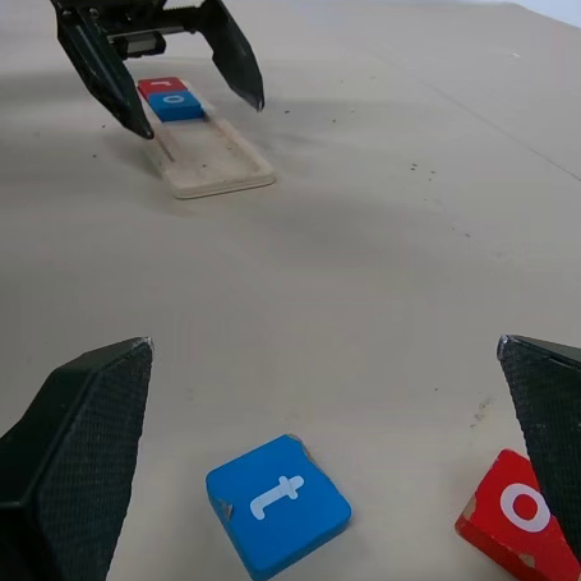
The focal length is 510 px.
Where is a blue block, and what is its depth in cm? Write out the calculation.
Location: (277, 506)
Endpoints: (250, 451), (307, 554)
Apparent span = √((307 − 250)² + (554 − 451)²) = 118 px
Actual span ≈ 3.3 cm
Depth = focal length × actual span / apparent span = 510 × 3.3 / 118 = 14.3 cm
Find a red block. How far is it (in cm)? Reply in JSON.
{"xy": [507, 521], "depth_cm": 14.0}
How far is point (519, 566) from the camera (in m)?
0.133
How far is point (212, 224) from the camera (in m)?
0.260
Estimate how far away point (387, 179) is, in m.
0.310
